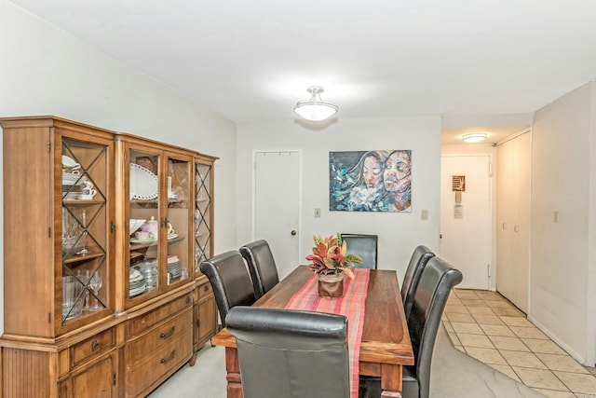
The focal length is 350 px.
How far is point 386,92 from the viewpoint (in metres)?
3.26

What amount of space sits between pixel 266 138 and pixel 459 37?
110 inches

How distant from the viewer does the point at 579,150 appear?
3.07 meters

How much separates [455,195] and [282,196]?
276cm

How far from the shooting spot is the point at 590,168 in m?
2.94

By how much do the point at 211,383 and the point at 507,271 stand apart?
4194mm

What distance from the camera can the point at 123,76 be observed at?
8.45 ft

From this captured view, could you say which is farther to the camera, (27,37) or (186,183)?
(186,183)

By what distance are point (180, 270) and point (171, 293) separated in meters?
0.25

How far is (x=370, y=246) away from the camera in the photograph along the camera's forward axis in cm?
343

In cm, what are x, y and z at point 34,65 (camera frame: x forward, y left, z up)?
(190, 144, 73)

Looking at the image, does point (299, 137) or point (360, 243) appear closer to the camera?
point (360, 243)

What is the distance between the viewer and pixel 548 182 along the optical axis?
3604mm

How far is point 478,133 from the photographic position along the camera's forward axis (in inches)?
175

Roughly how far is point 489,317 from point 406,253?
125cm

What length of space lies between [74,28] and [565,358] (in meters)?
4.53

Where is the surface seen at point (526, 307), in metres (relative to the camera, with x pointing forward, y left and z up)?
(4.18, -2.75, -1.30)

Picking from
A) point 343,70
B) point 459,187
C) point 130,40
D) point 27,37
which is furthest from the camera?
point 459,187

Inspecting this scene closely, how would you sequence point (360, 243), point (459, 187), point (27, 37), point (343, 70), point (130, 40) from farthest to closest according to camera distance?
point (459, 187)
point (360, 243)
point (343, 70)
point (130, 40)
point (27, 37)

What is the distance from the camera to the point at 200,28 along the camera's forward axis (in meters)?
2.04

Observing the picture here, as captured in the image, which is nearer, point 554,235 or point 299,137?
point 554,235

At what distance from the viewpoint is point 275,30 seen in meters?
2.05

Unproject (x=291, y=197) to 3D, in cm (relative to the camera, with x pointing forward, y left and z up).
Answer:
(446, 9, 2)
